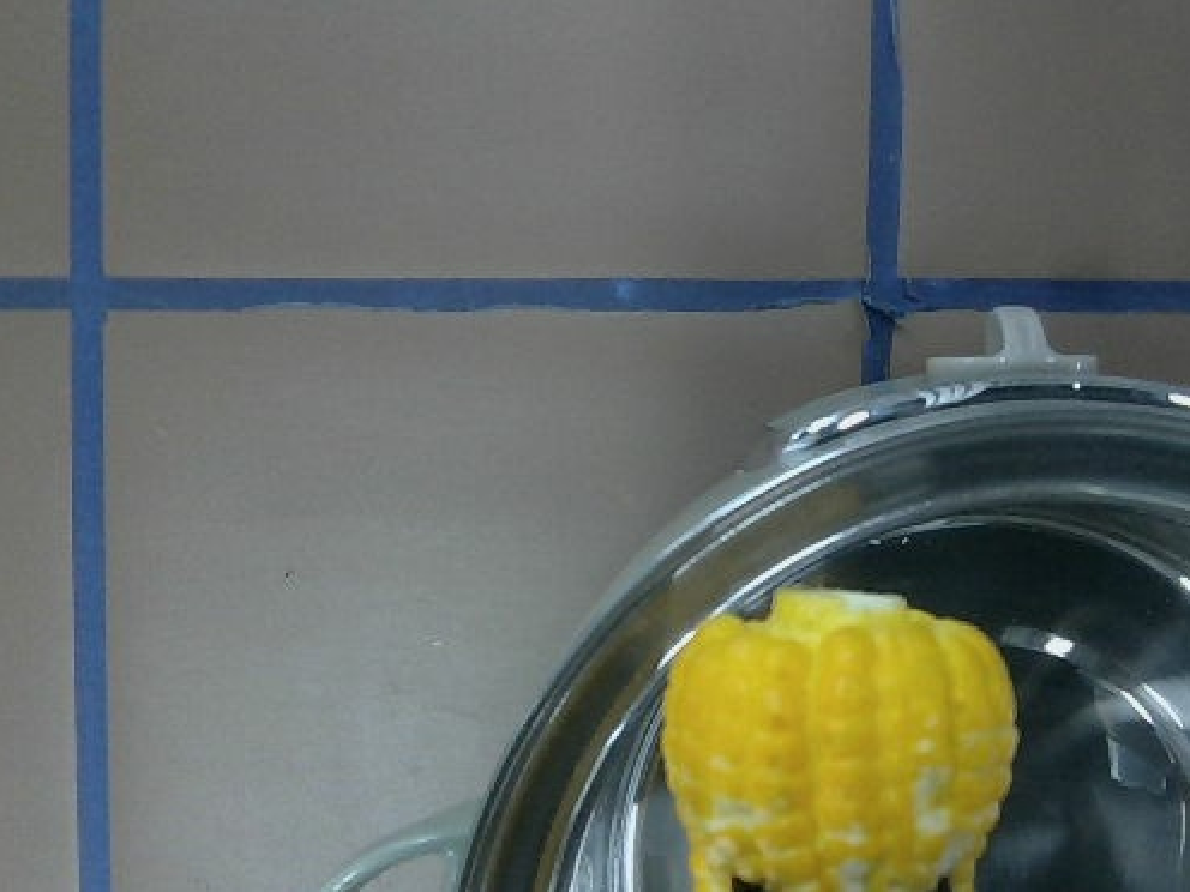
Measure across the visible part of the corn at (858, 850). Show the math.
Actual span ≈ 3.7 cm
Opposite edges: (690, 839), (974, 858)
Span in pixels = √((974 − 690)² + (858 − 839)²) = 285 px
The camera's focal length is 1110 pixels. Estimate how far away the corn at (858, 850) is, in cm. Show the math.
Distance = focal length × actual span / span in pixels = 1110 × 3.7 / 285 = 14.4 cm
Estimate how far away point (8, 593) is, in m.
0.345
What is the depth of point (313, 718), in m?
0.346
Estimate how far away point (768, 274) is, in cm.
33.7
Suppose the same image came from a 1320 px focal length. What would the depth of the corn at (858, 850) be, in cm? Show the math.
Distance = focal length × actual span / span in pixels = 1320 × 3.7 / 285 = 17.1 cm
